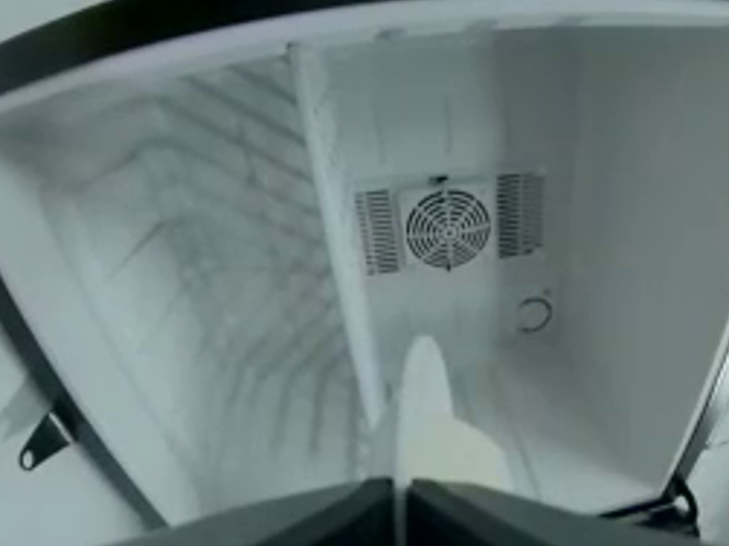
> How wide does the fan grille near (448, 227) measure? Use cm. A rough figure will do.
8 cm
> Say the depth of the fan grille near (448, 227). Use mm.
405 mm
